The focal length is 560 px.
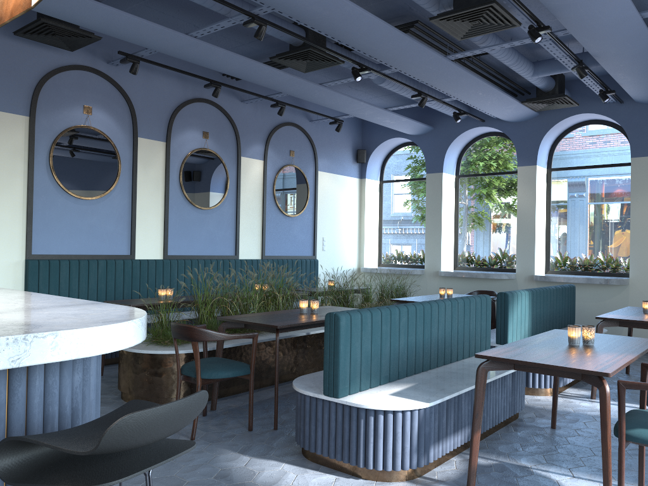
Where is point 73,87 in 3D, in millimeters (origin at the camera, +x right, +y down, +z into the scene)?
(-2853, -1774, 6381)

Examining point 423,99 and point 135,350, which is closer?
point 135,350

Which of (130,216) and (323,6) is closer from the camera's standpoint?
(323,6)

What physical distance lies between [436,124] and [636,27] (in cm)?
464

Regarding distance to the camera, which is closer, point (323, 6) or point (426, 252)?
point (323, 6)

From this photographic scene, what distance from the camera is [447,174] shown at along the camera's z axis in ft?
32.0

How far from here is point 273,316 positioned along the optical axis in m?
4.68

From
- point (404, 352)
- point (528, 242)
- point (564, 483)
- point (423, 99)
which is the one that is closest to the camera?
point (564, 483)

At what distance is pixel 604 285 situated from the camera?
26.2ft

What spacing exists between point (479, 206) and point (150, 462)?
8.99 metres

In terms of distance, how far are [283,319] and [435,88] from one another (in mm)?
4358

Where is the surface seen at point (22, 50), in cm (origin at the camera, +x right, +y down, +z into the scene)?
(-320, -204, 596)

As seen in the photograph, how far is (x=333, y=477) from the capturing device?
3.26m

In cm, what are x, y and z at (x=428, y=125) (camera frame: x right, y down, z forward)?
(178, -200, 958)

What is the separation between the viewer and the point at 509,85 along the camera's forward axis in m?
8.27

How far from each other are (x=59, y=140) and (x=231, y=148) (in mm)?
2530

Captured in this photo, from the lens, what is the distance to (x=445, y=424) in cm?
344

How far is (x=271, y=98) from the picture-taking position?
807 centimetres

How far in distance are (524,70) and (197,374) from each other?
5484 millimetres

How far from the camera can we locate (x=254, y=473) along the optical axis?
331 centimetres

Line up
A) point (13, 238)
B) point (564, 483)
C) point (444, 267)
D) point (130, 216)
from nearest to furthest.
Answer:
point (564, 483) → point (13, 238) → point (130, 216) → point (444, 267)

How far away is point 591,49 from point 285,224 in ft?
16.6

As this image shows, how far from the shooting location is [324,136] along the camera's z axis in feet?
32.4
